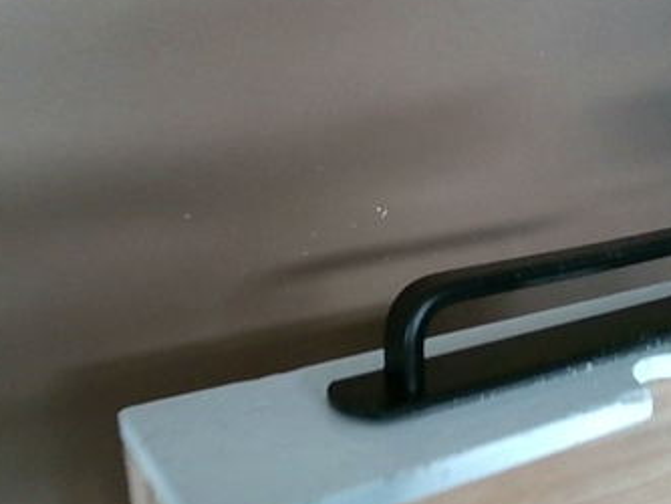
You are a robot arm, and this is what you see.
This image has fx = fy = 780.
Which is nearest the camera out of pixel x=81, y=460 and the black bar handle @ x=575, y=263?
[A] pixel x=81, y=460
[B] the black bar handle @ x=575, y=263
[B] the black bar handle @ x=575, y=263
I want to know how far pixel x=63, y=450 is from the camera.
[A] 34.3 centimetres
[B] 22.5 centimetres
[A] 34.3 centimetres
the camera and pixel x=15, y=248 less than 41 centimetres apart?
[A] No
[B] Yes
[B] Yes
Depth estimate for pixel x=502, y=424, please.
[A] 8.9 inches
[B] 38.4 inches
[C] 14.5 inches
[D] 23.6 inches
[A] 8.9 inches
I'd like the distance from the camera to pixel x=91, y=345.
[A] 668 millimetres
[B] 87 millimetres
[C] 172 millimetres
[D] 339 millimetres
[D] 339 millimetres
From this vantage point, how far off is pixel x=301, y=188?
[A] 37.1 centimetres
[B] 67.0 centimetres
[A] 37.1 centimetres
